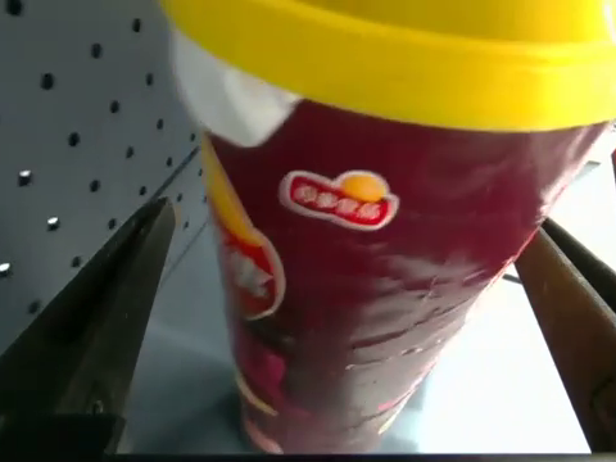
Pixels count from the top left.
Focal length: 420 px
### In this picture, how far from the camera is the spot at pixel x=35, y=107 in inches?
5.8

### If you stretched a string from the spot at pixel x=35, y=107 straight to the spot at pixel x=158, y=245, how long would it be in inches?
3.2

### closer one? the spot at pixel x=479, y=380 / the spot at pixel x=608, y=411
spot at pixel x=608, y=411

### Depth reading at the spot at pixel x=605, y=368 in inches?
3.2

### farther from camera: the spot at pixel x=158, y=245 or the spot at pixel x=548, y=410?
spot at pixel x=548, y=410

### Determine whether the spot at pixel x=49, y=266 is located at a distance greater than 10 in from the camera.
No.

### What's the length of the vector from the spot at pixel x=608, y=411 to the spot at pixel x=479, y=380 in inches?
5.3

